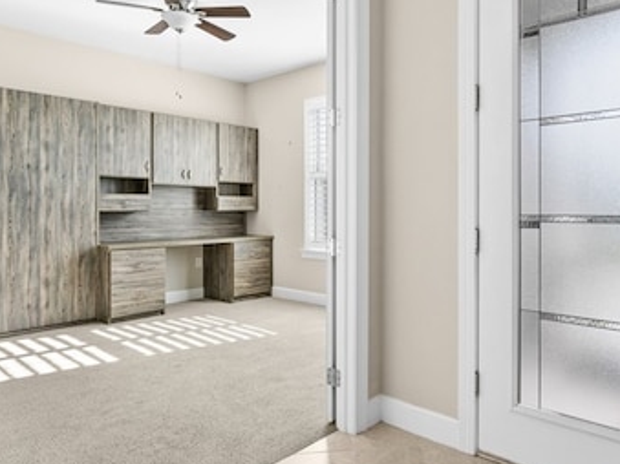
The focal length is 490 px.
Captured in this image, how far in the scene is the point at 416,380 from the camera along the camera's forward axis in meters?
2.36

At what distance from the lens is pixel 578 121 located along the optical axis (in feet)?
5.60

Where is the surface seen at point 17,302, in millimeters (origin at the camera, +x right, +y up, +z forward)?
(-2526, -612, 5012)

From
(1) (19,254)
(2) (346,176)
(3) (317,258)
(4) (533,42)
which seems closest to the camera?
(4) (533,42)

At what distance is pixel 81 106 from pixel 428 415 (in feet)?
14.9

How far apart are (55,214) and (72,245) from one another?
1.10 ft

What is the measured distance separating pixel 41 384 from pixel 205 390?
1100 millimetres

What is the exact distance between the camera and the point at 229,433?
2.58 meters

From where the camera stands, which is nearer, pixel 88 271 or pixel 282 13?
pixel 282 13

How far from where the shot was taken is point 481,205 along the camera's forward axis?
2.03 metres

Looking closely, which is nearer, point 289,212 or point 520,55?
point 520,55

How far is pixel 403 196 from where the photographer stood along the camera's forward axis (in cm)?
239

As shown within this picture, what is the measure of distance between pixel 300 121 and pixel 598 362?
502 cm

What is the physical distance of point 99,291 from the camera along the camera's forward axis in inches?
214

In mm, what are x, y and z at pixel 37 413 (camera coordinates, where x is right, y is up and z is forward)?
(-1427, -981, 3060)

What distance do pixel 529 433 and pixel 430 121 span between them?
4.71ft

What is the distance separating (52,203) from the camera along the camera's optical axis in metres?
5.13

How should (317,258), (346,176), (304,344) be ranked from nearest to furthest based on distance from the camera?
(346,176) → (304,344) → (317,258)

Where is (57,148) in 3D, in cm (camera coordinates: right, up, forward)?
(-229, 80, 511)

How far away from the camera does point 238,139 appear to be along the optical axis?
21.4 ft

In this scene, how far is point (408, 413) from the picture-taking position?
93.9 inches

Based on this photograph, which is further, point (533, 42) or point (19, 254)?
point (19, 254)

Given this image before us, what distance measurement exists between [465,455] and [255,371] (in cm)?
176
